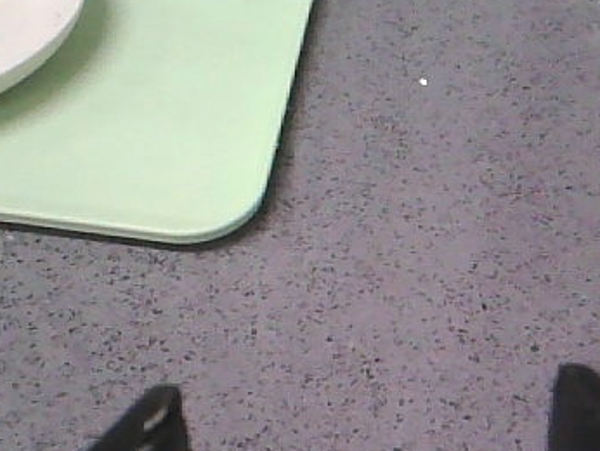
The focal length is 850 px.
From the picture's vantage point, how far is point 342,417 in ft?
1.040

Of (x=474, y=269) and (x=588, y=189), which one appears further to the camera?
(x=588, y=189)

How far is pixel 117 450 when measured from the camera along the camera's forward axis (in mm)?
96

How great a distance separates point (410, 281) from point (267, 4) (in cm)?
20.2

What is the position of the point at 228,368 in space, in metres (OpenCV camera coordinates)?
(-0.027, 0.054, 0.329)

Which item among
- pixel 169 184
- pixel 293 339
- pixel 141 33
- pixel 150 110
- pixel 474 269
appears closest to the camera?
pixel 293 339

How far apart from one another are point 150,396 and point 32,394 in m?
0.228

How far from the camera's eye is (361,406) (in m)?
0.320

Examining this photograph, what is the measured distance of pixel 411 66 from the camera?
45.1cm

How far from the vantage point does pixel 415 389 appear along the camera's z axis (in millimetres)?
325

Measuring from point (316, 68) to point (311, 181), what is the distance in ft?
0.268

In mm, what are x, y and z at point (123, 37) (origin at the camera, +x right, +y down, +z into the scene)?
(-92, -99, 456)

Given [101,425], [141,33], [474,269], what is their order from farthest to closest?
[141,33]
[474,269]
[101,425]

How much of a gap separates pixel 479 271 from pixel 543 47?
16.8cm

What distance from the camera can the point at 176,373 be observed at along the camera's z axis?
32.8 cm

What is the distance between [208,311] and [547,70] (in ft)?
0.763

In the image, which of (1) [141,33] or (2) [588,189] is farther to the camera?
(1) [141,33]

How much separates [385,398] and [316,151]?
134mm

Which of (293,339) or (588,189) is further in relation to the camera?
(588,189)

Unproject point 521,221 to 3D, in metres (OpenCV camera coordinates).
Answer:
(0.100, -0.002, 0.382)

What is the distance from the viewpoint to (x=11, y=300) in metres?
0.348

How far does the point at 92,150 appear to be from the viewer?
40.1cm

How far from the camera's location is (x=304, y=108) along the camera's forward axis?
427 mm
